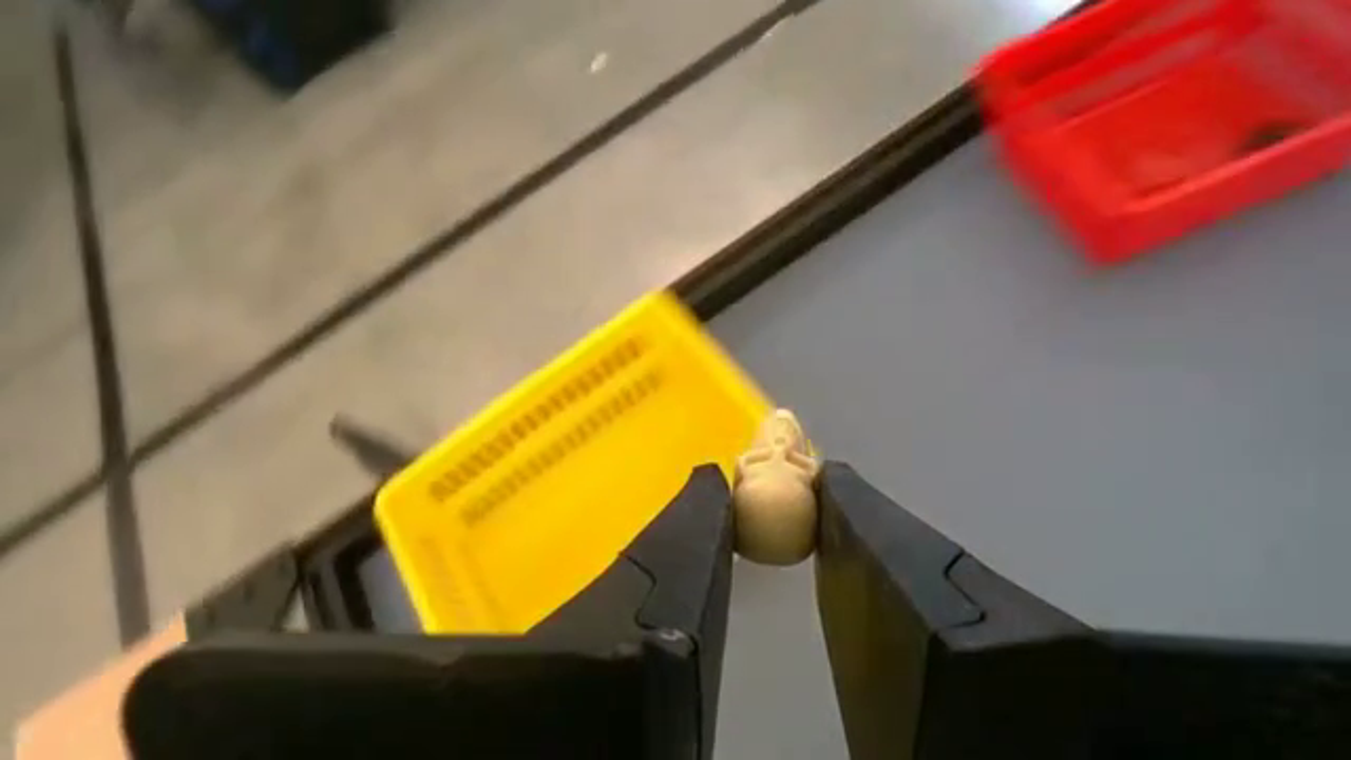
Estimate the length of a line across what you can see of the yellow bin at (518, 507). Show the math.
True size ≈ 15.8 cm
Edge pixels: (409, 592), (726, 353)
Size in the image = √((726 − 409)² + (592 − 353)²) = 397 px
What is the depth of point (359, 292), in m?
1.667
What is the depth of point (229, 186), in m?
2.059
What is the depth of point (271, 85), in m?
2.268
